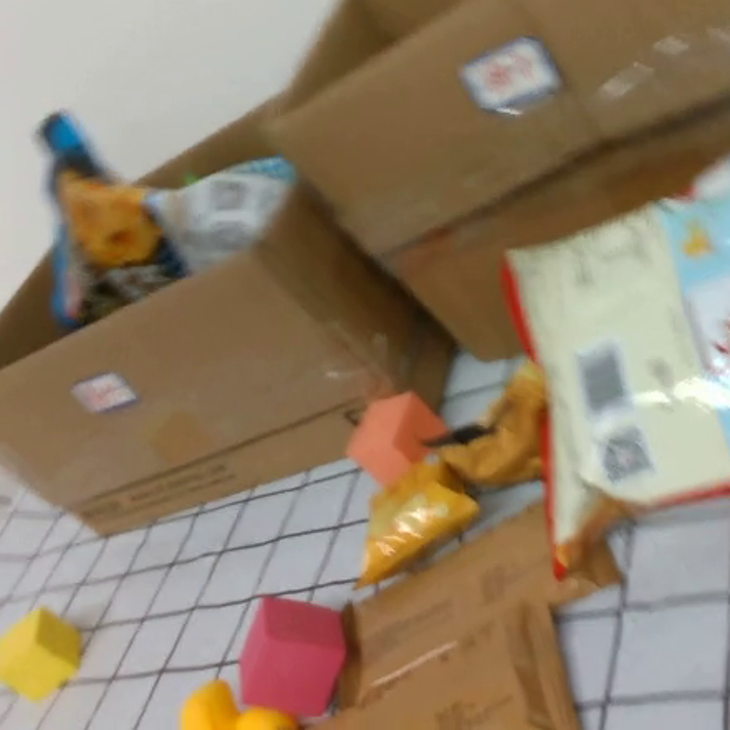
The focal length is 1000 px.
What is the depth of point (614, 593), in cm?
41.2
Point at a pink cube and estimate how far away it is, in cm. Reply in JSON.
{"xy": [293, 656], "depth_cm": 44.3}
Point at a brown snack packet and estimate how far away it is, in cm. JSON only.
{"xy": [403, 626], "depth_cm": 44.5}
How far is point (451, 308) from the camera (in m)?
0.553
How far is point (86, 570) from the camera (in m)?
0.692
